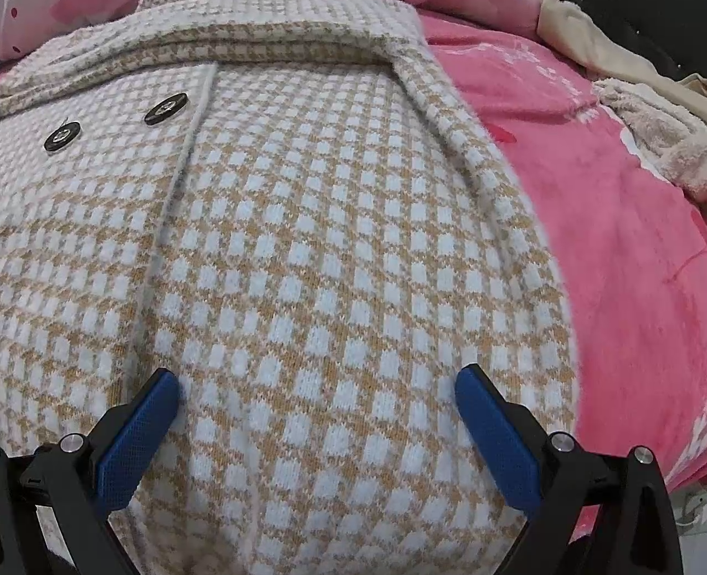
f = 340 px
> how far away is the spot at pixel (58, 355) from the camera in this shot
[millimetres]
88 millimetres
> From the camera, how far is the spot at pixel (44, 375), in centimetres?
8.4 centimetres
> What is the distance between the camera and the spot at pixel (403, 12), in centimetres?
26.2 centimetres
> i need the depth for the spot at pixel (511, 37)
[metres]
0.339 metres
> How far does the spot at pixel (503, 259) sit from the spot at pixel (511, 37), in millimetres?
419 millimetres
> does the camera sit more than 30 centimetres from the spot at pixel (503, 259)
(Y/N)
N
